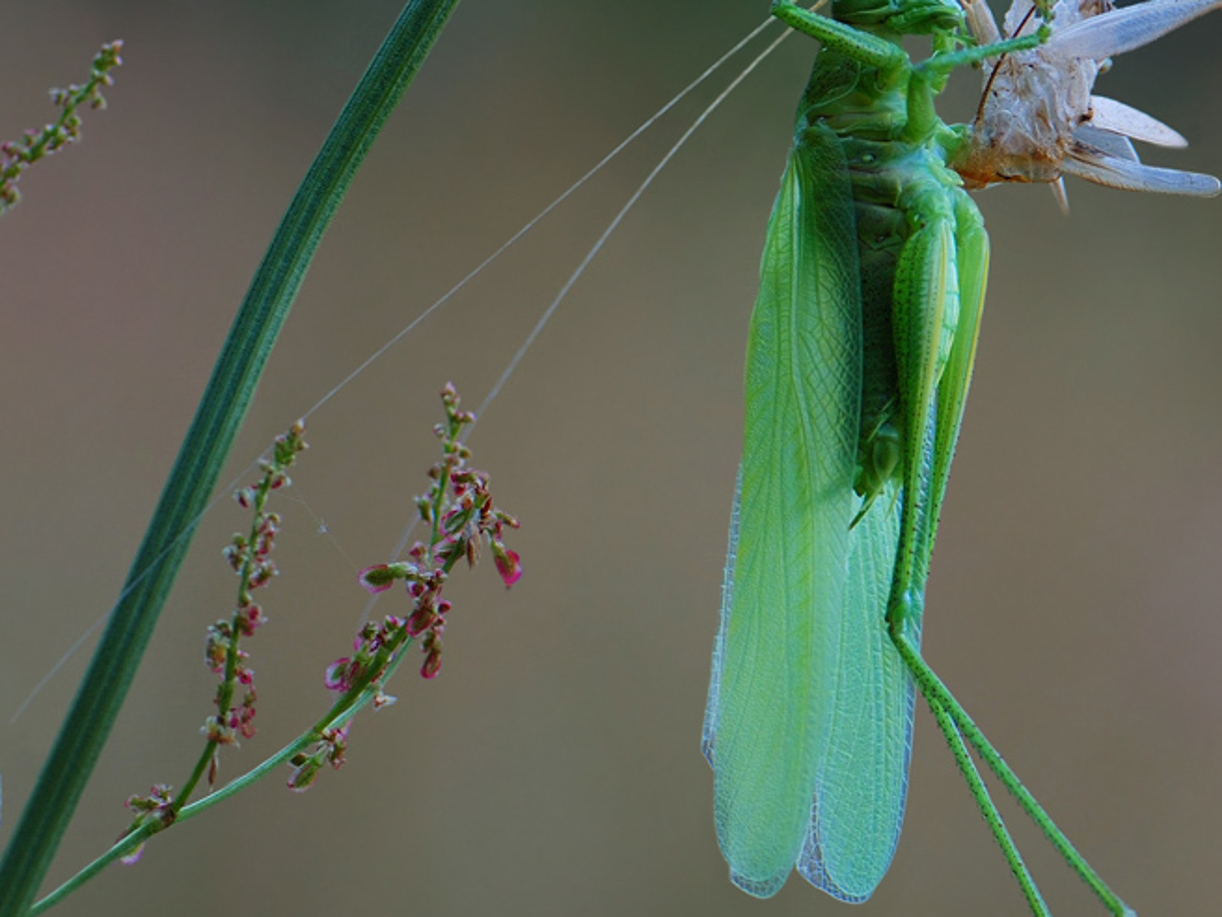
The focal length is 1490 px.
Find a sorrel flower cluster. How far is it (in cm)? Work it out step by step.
Position in the image: (421, 580)
Endpoints: (306, 785), (470, 414)
Span in the image = √((470 - 306)² + (785 - 414)²) = 406 px
Physical span ≈ 2.1 cm
Distance = focal length · physical span / span in the image = 1490 · 2.1 / 406 = 7.7 cm
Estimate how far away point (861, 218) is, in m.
0.12
